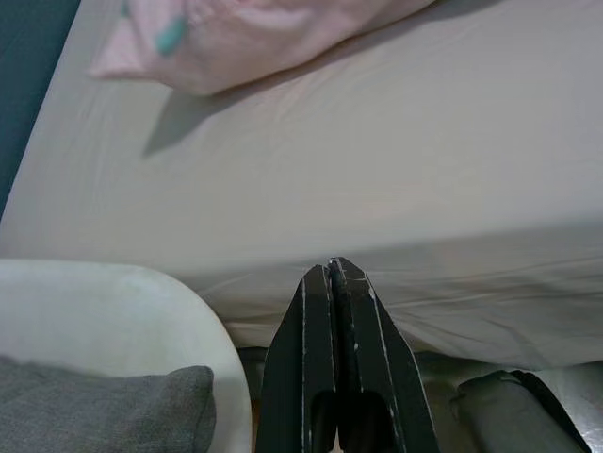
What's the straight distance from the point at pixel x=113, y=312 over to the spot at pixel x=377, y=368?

It's about 28.5 cm.

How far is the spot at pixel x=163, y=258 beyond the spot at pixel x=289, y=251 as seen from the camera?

Around 4.5 cm, I think.

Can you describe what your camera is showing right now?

My black gripper points toward a surface covered with a pale sheet, with a pink fabric item on it, a rounded white surface holding grey cloth at the lower left, and a dark greyish item at the lower right.

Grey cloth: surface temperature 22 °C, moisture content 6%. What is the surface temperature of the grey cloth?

22 °C

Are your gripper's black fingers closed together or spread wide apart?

They are closed together, or very nearly so.

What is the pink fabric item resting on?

It is resting on a broad surface covered with a pale sheet, which looks like a bed.

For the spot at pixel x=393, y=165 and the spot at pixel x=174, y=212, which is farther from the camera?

The spot at pixel x=174, y=212 is further.

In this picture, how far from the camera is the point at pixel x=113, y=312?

About 29.7 cm from the camera.

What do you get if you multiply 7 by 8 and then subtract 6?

You get 50.

